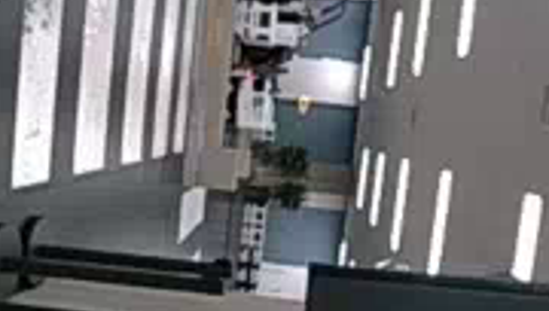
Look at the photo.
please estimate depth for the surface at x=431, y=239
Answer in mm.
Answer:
6641 mm.
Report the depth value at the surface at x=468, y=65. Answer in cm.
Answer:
646.8 cm.
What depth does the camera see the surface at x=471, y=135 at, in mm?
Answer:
6026 mm.
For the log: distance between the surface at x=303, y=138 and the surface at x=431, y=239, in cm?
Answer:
661.8 cm.
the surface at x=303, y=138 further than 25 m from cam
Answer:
No.
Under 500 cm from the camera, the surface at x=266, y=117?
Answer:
No.
